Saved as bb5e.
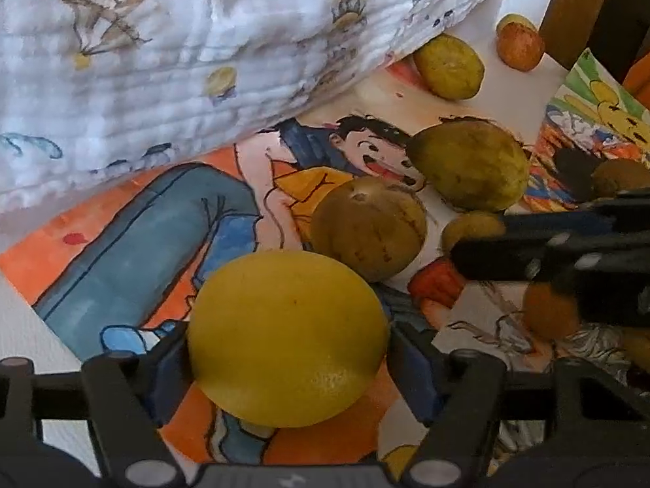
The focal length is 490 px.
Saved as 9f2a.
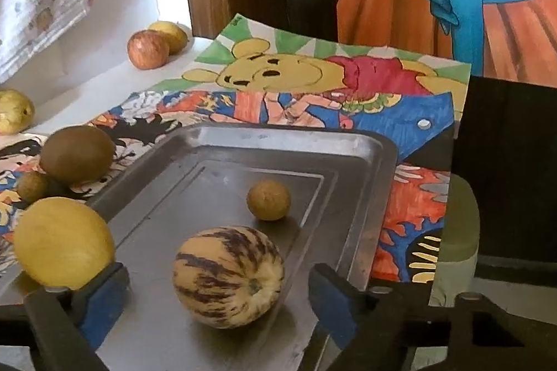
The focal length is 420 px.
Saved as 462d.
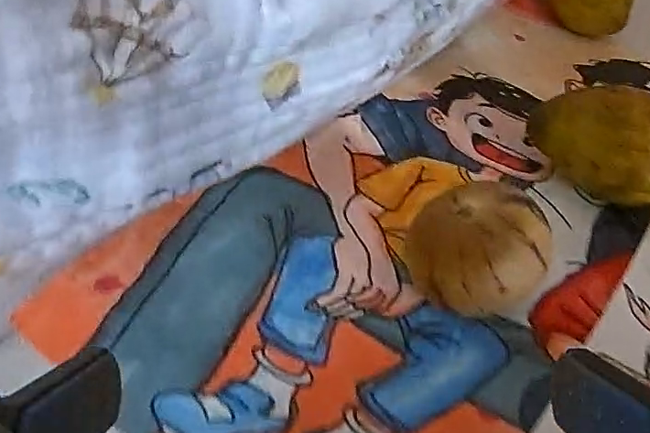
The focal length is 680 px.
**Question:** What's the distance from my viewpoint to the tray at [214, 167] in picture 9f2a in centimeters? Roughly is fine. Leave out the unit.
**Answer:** 34

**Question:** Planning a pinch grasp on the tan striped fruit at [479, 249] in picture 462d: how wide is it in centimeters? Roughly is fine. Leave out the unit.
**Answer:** 5

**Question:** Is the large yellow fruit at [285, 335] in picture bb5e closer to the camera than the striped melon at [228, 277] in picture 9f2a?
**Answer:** Yes

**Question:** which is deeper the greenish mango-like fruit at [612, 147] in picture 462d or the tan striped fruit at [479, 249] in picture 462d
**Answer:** greenish mango-like fruit

